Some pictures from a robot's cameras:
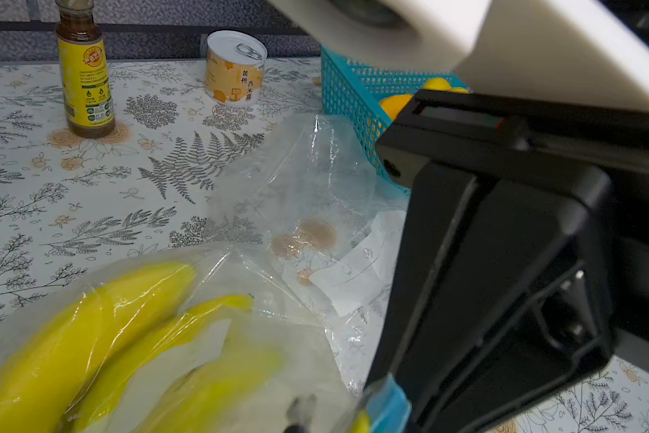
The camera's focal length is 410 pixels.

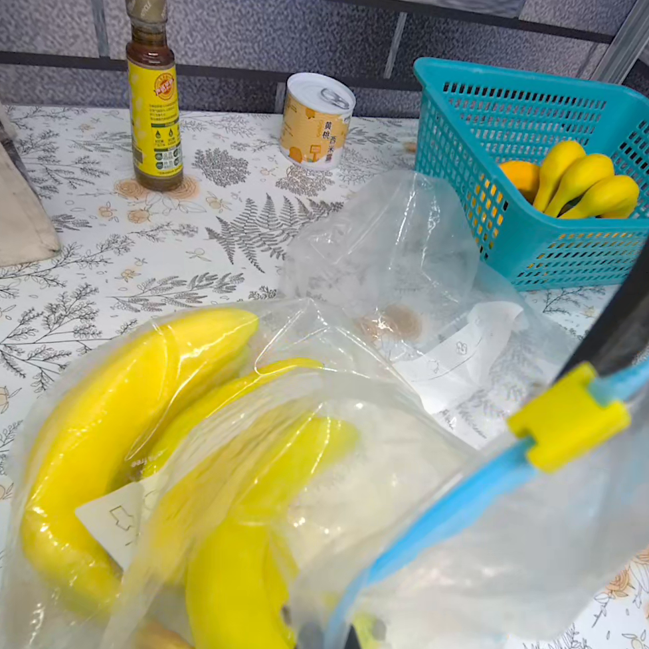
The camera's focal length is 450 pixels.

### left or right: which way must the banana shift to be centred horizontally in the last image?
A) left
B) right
B

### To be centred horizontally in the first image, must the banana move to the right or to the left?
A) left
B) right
B

